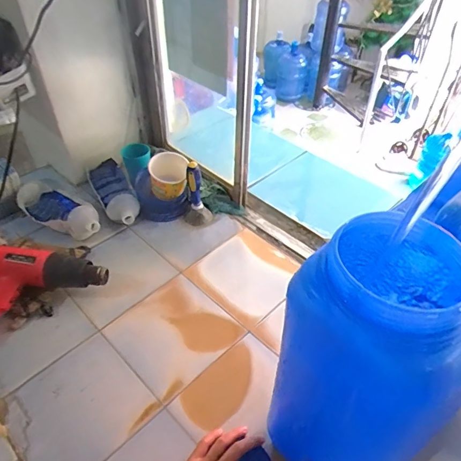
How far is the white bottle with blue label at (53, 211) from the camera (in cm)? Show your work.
Edges: (17, 191), (99, 230)
Physical size across the view ≈ 21.4 cm
Size in pixels = sqrt((99 - 17)^2 + (230 - 191)^2) = 91 px
Focal length ≈ 400 px
Depth = focal length * physical size / size in pixels = 400 * 21.4 / 91 = 94.1 cm
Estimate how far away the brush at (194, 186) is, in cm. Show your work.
Edges: (196, 162), (195, 226)
Physical size across the view ≈ 14.9 cm
Size in pixels = sqrt((196 - 195)^2 + (226 - 162)^2) = 64 px
Depth = focal length * physical size / size in pixels = 400 * 14.9 / 64 = 93.1 cm
